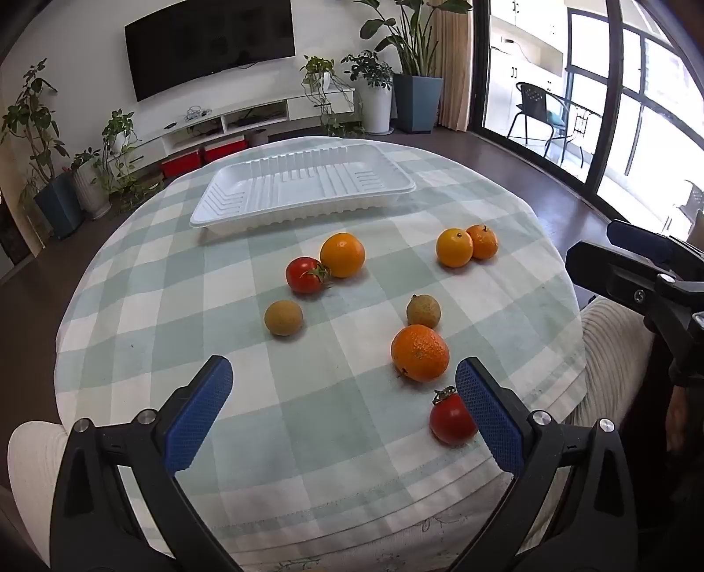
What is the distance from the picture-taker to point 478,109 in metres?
2.169

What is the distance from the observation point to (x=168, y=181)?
184.1 centimetres

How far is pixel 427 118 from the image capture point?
6.891ft

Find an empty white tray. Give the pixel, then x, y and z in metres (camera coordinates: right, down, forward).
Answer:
[304, 187], at (-0.061, -0.147, 0.405)

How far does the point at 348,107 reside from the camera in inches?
75.97

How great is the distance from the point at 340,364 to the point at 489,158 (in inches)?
91.65

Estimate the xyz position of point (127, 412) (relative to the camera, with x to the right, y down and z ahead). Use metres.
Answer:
(-0.187, 0.114, 0.157)

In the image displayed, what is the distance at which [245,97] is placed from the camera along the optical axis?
5.760 feet

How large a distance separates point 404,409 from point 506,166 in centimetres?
229.6

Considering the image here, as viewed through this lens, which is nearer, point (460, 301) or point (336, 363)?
point (336, 363)

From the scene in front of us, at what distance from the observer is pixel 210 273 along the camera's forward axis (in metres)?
0.277

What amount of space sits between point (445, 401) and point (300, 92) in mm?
2314

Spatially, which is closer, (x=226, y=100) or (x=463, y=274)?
(x=463, y=274)

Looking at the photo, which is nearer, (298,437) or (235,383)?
(298,437)

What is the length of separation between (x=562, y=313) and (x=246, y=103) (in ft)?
7.662

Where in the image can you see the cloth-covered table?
(185, 308)

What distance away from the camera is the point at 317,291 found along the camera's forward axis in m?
0.251

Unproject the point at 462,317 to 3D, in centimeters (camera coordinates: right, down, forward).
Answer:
(10.4, 3.1, 21.9)

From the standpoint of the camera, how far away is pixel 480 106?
213.2cm
